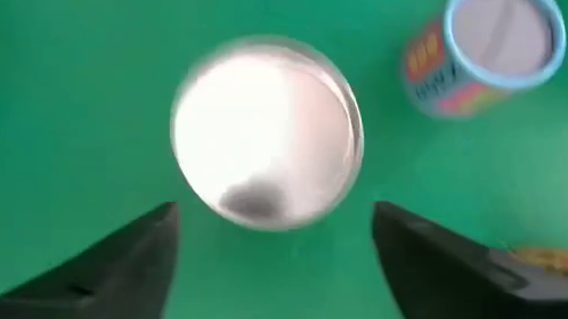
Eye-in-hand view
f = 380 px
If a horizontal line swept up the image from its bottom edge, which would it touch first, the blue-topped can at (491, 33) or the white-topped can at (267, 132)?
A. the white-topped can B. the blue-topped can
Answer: A
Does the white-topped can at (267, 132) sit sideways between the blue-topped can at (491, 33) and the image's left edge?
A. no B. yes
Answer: B
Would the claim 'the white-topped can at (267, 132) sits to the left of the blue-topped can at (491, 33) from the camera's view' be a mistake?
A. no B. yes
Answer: A
